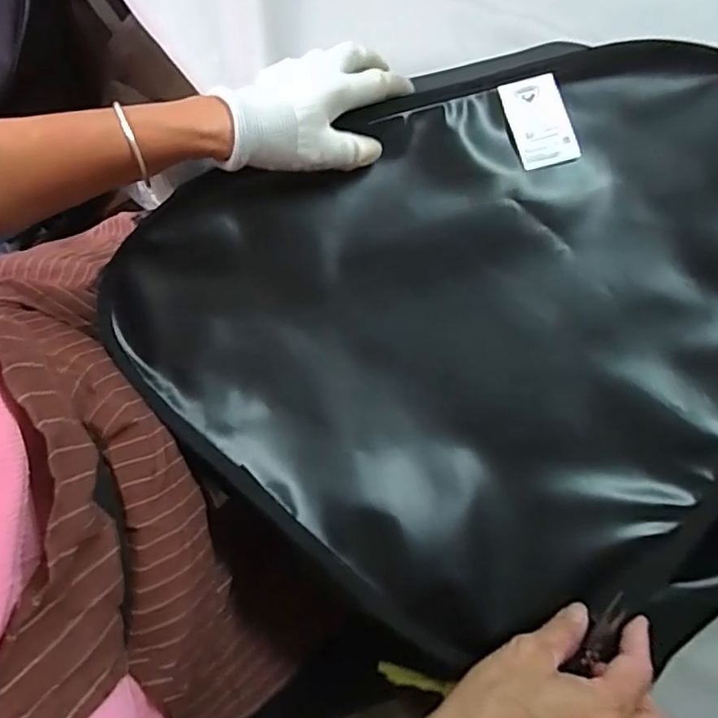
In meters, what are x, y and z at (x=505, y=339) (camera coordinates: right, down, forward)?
(0.098, -0.018, 0.445)

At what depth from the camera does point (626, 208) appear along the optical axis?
45.5 centimetres

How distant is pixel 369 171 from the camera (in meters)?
0.440

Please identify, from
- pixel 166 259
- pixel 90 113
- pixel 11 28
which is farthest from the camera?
pixel 11 28

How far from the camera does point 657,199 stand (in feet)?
1.487

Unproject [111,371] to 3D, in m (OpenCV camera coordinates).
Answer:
(-0.162, 0.006, 0.380)

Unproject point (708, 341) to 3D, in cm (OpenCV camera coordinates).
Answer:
(22.9, -1.7, 44.4)

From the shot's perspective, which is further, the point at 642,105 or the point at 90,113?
the point at 642,105

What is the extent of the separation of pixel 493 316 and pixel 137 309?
0.825 feet

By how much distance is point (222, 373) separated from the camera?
418 mm

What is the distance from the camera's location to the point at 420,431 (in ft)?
1.427

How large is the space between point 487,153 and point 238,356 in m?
0.235

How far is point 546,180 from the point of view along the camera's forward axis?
0.450 m

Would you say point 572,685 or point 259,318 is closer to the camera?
point 572,685

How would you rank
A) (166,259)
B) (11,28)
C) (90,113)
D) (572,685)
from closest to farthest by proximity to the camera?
1. (90,113)
2. (572,685)
3. (166,259)
4. (11,28)

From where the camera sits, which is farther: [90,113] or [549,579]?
[549,579]

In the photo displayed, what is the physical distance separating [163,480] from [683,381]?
343 mm

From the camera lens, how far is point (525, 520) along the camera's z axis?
428 mm

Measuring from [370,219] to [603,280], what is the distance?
0.552ft

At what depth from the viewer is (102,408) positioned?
34.6 centimetres

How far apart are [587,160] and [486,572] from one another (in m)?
0.293

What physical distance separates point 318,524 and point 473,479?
0.351 feet

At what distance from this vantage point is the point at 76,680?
22.3 centimetres
